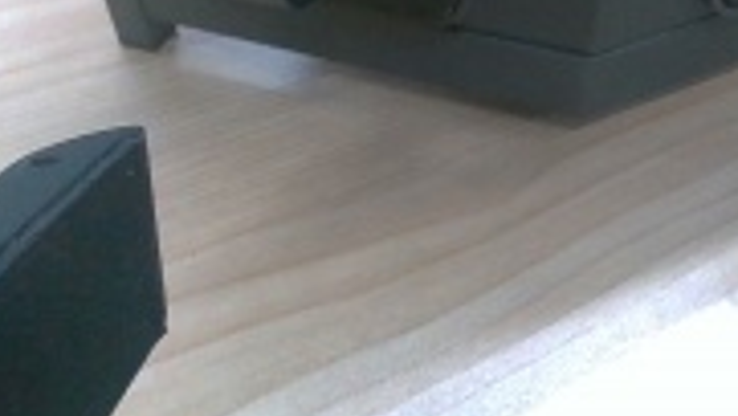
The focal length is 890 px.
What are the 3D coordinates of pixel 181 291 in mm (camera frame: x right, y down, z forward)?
(-36, 16, 183)

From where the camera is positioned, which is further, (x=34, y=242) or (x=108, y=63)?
(x=108, y=63)

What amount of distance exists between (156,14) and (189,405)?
0.105 m

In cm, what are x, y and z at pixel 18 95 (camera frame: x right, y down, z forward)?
(-8.6, -2.8, 22.9)

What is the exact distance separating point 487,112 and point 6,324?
0.149m

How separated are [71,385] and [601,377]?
103 millimetres

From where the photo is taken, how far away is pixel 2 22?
0.251 m

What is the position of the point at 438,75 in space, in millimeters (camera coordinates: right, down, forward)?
(16, -31, 202)

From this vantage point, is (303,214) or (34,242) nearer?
(34,242)

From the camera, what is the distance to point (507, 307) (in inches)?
6.78

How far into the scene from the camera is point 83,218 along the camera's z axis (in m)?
0.085

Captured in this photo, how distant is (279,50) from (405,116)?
0.140 feet

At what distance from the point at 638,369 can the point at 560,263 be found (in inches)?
1.07

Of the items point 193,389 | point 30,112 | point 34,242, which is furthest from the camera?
point 30,112

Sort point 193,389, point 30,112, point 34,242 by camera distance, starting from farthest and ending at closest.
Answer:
1. point 30,112
2. point 193,389
3. point 34,242

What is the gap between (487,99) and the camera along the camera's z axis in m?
0.211

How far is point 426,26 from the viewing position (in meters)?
0.192

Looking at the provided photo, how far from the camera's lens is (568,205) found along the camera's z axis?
0.615ft

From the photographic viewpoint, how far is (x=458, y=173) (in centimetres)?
19.7

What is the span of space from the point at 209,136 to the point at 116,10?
4.5cm

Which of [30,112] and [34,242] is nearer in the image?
[34,242]

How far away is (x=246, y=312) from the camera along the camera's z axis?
0.586ft

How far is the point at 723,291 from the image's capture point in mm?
169
